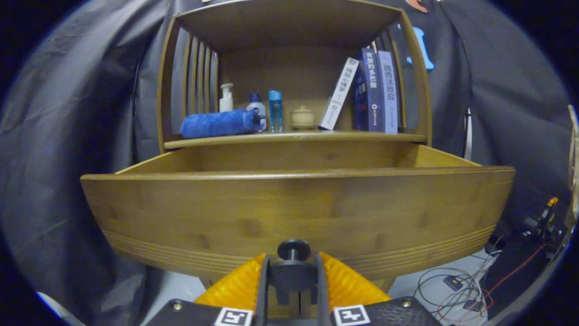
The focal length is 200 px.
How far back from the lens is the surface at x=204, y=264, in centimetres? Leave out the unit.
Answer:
16.3
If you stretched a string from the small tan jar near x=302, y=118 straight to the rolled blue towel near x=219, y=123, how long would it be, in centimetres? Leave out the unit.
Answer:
25.9
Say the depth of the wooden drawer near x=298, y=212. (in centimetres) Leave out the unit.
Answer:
15.1
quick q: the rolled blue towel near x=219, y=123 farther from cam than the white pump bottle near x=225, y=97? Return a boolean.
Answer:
false
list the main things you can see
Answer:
cabinet with open drawer, towel, bottles, small jar, books, gripper, cables
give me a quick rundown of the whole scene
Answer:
A gripper with orange fingers is facing a wooden cabinet whose drawer is pulled open. The shelf above holds a rolled blue towel, some bottles, a small tan jar and a few books, one of them leaning. Dark fabric hangs around the cabinet, and there are loose cables on the floor at the lower right.
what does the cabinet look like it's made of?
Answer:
wood, maybe bamboo
